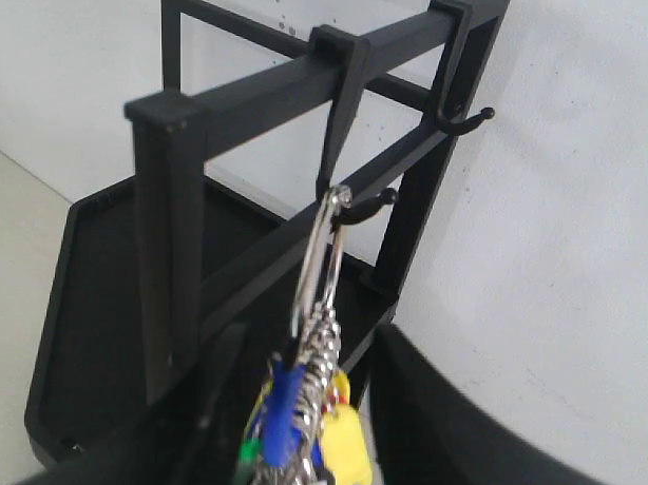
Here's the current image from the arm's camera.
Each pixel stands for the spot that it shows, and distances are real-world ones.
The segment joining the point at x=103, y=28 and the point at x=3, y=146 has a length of three hundred forty-five millimetres.
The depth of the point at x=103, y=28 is four hundred fifty-four millimetres.
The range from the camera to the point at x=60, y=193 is six hundred sixty-nine millimetres.
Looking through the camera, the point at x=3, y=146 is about six hundred ninety-seven millimetres away.
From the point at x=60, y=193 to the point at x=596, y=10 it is six hundred thirty-three millimetres.
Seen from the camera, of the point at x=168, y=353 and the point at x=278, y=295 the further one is the point at x=278, y=295.
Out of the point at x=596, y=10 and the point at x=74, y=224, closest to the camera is the point at x=596, y=10.
